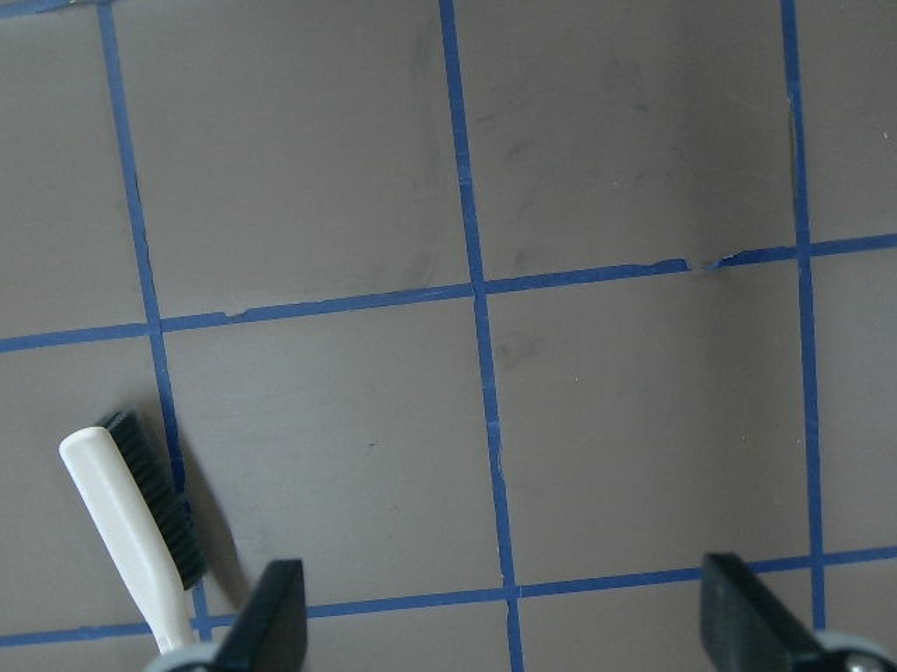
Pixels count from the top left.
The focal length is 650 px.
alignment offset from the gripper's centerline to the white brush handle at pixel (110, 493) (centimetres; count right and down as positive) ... (-24.7, 7.6)
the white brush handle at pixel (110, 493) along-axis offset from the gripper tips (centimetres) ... 27.9
